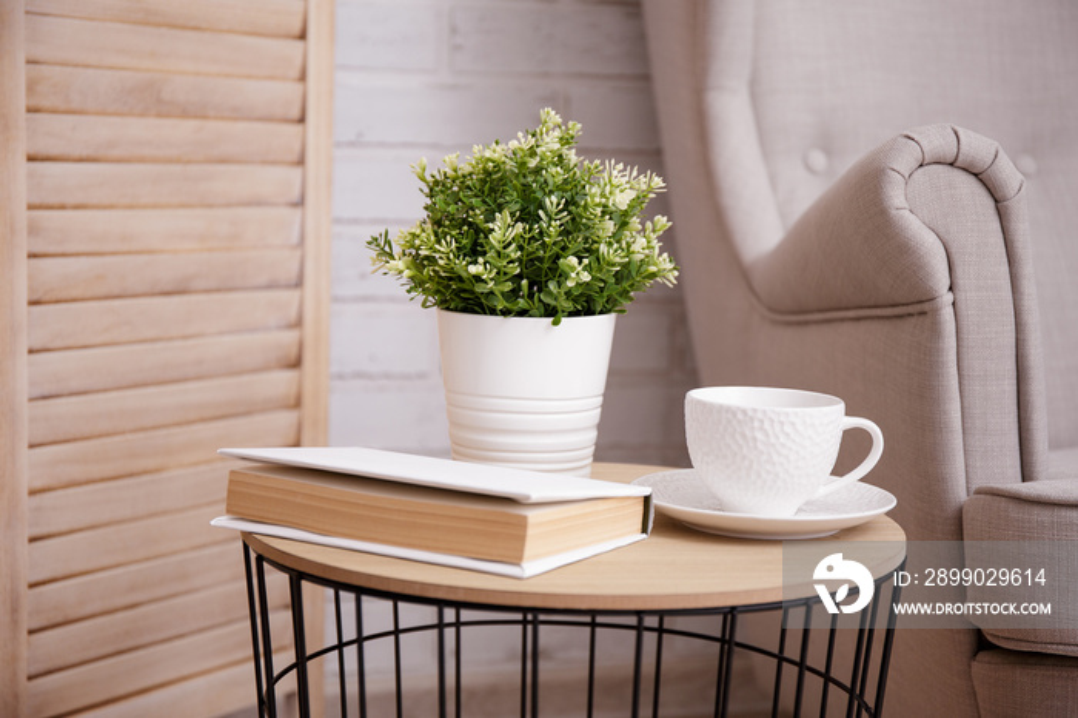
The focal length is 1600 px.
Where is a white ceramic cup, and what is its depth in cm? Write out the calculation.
Location: (770, 446)
Opposite edges: (687, 439), (880, 455)
Apparent size = sqrt((880 - 687)^2 + (455 - 439)^2) = 194 px
Real size ≈ 11.5 cm
Depth = focal length * real size / apparent size = 1600 * 11.5 / 194 = 94.8 cm
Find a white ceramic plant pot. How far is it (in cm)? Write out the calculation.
Location: (525, 389)
Opposite edges: (442, 362), (599, 412)
Apparent size = sqrt((599 - 442)^2 + (412 - 362)^2) = 165 px
Real size ≈ 10.7 cm
Depth = focal length * real size / apparent size = 1600 * 10.7 / 165 = 103.8 cm
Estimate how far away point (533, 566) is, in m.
0.863
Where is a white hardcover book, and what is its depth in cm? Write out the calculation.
Location: (447, 481)
Opposite edges: (219, 450), (653, 518)
Apparent size = sqrt((653 - 219)^2 + (518 - 450)^2) = 439 px
Real size ≈ 25.0 cm
Depth = focal length * real size / apparent size = 1600 * 25.0 / 439 = 91.1 cm
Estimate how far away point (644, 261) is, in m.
1.064
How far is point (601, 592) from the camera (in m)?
0.841
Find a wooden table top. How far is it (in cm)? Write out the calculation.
Location: (604, 575)
Opposite edges: (257, 552), (900, 561)
Apparent size = sqrt((900 - 257)^2 + (561 - 552)^2) = 643 px
Real size ≈ 35.1 cm
Depth = focal length * real size / apparent size = 1600 * 35.1 / 643 = 87.3 cm
